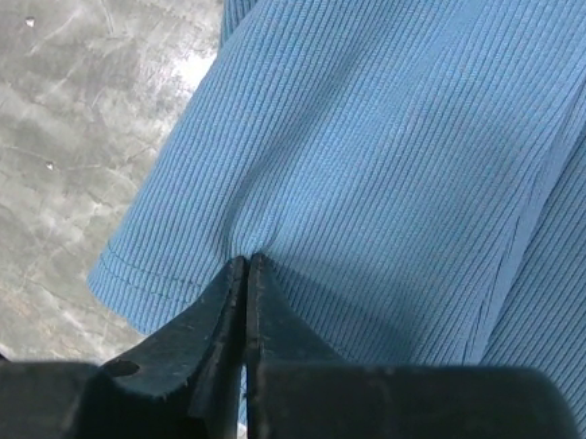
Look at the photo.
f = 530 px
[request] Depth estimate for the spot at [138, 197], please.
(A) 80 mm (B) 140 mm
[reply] (B) 140 mm
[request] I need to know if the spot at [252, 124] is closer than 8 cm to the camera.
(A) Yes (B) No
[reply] (B) No
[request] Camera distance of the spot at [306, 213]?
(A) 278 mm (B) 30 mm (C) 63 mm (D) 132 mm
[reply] (D) 132 mm
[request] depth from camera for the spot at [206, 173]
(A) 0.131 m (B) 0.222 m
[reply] (A) 0.131 m
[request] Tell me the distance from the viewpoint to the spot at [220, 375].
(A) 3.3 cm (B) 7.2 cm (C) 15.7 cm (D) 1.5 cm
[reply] (B) 7.2 cm
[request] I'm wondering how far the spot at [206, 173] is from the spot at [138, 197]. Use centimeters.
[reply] 2.3 cm
